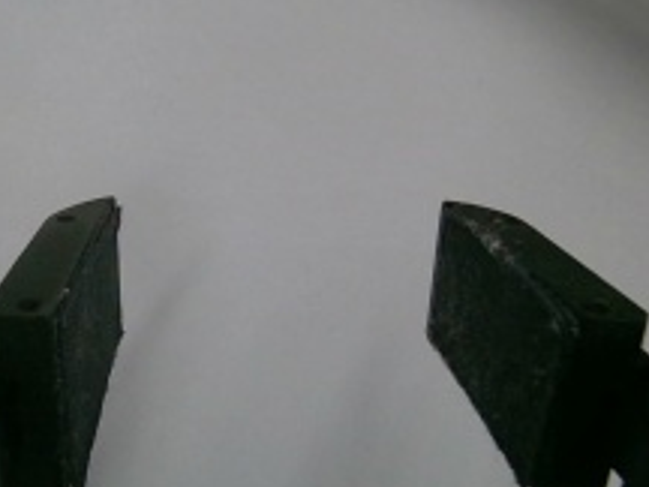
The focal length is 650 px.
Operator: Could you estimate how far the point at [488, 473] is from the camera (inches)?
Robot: 7.1 in
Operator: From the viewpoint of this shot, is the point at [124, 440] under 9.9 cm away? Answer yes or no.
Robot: no
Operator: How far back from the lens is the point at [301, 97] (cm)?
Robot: 20.7 cm
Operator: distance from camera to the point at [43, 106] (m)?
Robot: 0.164 m
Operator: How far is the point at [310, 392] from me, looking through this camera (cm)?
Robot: 16.6 cm
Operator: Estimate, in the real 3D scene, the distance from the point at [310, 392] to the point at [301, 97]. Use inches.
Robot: 3.7 in
